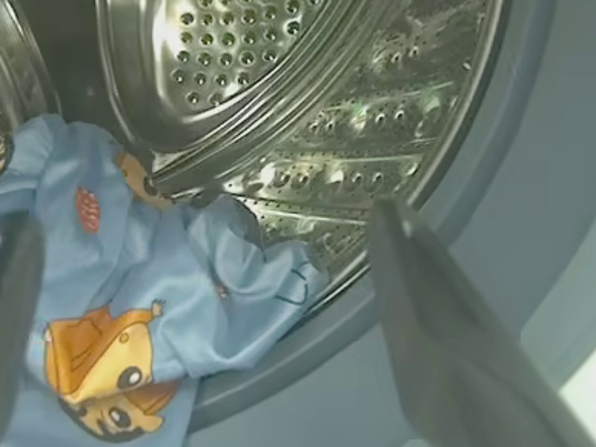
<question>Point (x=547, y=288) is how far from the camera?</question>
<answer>approx. 20.0 cm</answer>
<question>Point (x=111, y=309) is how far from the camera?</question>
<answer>approx. 26.1 cm</answer>
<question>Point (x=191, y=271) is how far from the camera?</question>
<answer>approx. 27.0 cm</answer>
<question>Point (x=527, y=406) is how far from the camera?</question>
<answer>approx. 7.5 cm</answer>
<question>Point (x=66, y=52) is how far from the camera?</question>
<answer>approx. 47.8 cm</answer>
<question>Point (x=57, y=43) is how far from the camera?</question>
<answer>approx. 47.2 cm</answer>
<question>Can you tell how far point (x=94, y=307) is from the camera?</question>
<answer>approx. 25.7 cm</answer>
